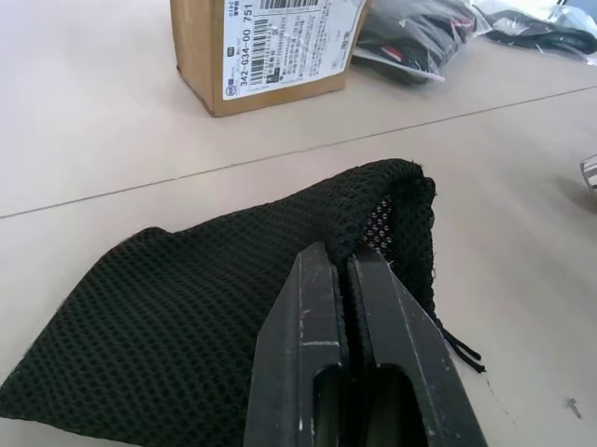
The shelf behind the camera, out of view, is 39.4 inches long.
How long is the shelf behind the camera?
39.4 inches
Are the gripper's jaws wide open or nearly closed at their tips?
The jaws are nearly closed at their tips.
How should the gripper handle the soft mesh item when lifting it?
Pinch a fold firmly and lift slowly.
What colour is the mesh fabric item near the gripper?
The mesh fabric item is black.
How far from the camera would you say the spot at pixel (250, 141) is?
0.254 metres.
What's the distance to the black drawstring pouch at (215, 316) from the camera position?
0.119 metres.
